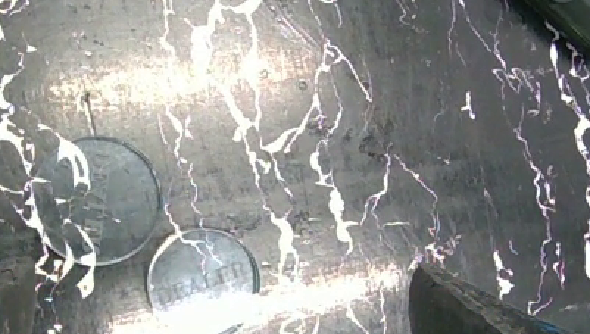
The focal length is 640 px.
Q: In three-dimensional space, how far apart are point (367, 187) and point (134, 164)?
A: Around 12.8 centimetres.
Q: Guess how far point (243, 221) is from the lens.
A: Point (243, 221) sits about 33.3 centimetres away.
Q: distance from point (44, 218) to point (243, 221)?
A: They're about 10.0 centimetres apart.
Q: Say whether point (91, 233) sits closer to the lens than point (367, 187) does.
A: yes
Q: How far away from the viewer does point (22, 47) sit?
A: The camera is 29.9 centimetres from point (22, 47).
